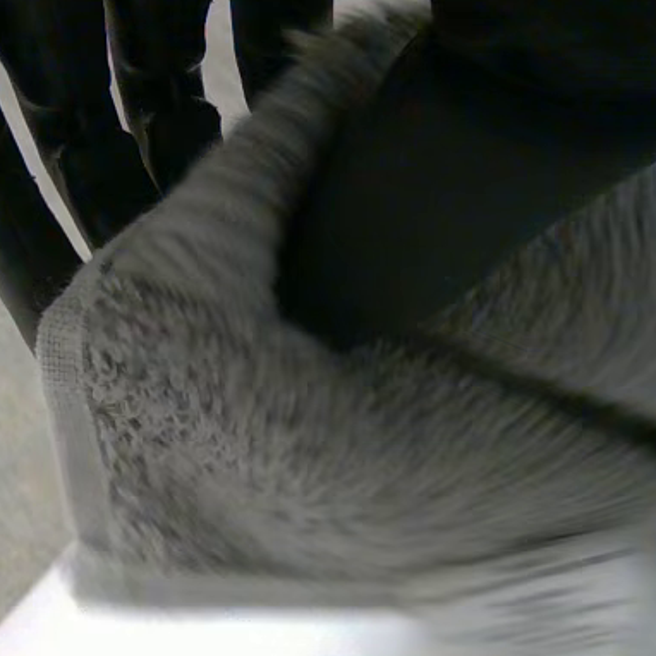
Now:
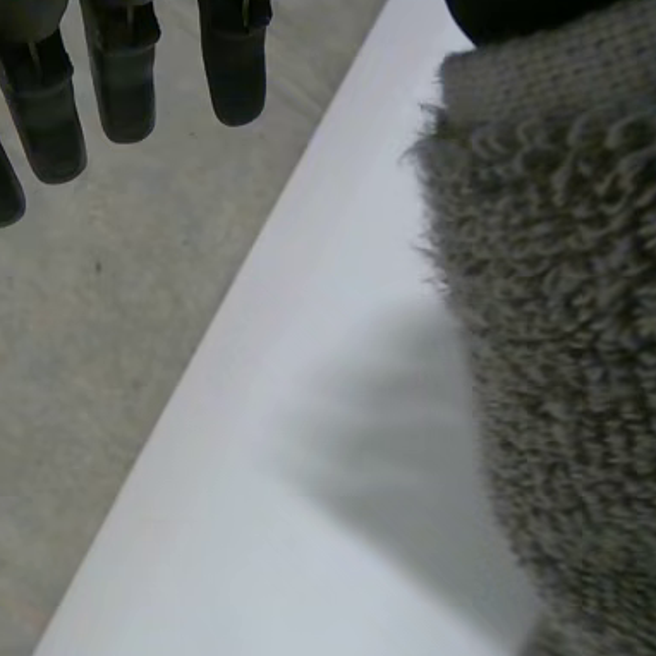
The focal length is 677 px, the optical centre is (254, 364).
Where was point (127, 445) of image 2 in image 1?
[50, 549]
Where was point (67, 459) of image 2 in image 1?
out of view
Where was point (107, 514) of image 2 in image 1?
[17, 603]
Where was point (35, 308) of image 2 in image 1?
[5, 420]
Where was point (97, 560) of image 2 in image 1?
out of view
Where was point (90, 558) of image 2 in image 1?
out of view
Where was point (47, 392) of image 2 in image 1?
out of view
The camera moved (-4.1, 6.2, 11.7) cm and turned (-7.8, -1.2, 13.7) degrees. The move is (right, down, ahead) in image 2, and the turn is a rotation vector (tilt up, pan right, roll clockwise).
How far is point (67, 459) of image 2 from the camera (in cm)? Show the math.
In image 1: out of view, so can't triangulate
Depth ≈ 53.4 cm
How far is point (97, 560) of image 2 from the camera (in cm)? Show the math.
In image 1: out of view, so can't triangulate
Depth ≈ 50.5 cm
